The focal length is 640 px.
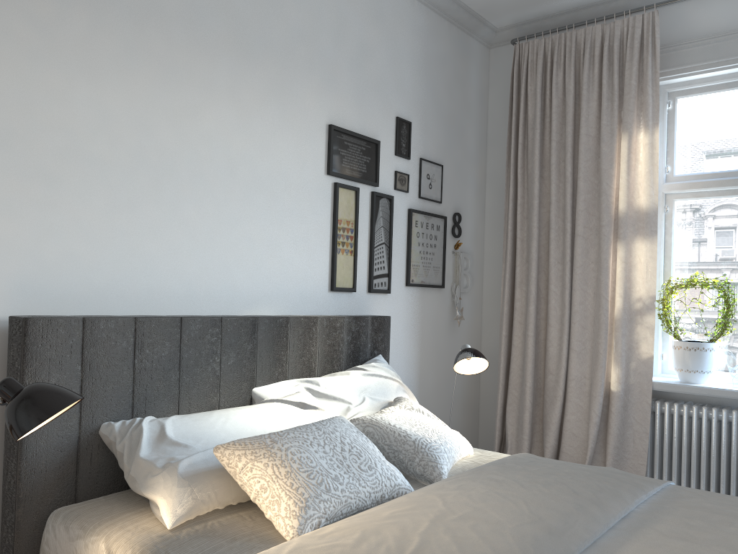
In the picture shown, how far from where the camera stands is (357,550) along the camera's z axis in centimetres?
139

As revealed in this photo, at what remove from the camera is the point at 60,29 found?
6.48 ft

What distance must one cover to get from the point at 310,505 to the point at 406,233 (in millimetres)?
2033

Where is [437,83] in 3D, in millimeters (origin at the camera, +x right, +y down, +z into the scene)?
(391, -1167, 3633)

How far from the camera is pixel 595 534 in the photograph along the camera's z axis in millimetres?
1582

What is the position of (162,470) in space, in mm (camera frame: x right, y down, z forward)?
(-563, 496, 1743)

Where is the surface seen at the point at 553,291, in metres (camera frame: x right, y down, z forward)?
(1.01, 0.02, 3.51)

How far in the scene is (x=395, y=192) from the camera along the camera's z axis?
3.33 m

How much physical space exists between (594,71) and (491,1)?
71cm

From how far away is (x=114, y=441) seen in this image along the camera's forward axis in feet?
6.23

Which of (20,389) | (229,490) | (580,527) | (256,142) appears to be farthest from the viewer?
(256,142)

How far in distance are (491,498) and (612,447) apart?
1.87 m

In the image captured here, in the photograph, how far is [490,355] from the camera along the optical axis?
403 centimetres

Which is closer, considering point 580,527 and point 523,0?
point 580,527

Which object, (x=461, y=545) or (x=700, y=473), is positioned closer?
(x=461, y=545)

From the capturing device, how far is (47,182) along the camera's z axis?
76.8 inches

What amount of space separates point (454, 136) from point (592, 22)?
95 cm

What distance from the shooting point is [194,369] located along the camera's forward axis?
2181 mm

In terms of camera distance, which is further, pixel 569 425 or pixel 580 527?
pixel 569 425

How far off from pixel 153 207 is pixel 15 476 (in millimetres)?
957

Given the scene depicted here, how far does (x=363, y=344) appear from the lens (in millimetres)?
2889

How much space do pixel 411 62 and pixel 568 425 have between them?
2112 millimetres

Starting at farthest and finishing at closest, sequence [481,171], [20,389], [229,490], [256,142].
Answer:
[481,171] → [256,142] → [229,490] → [20,389]
